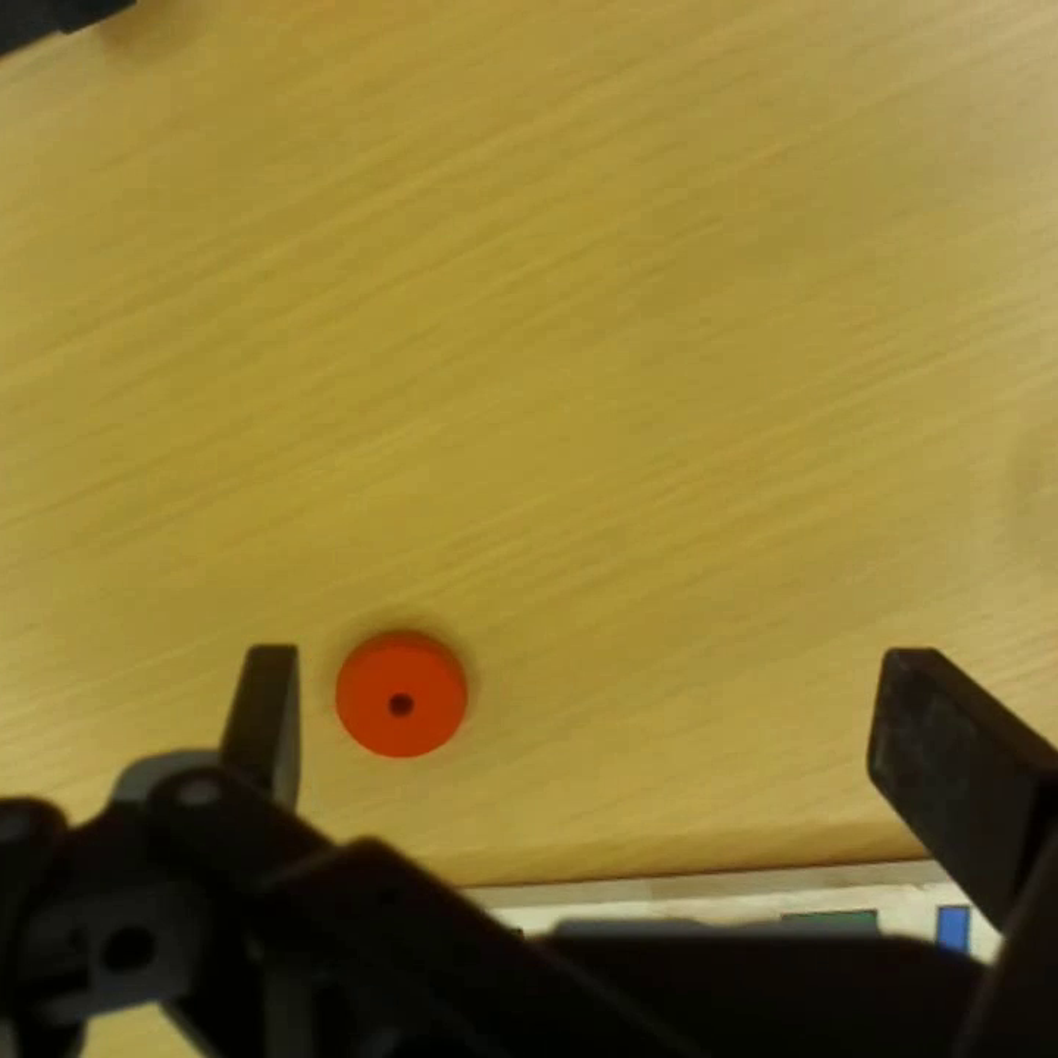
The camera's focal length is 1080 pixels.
Is the breadth of the orange circle near (398,681) smaller than 1.5 cm? Return JSON. Answer: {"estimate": false}
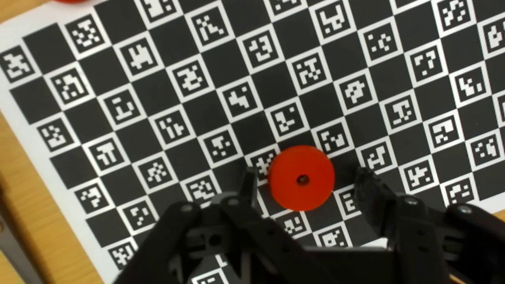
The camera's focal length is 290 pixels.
Is the breadth of the orange disc near (300,172) smaller than 2 cm? Return JSON. Answer: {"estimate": false}
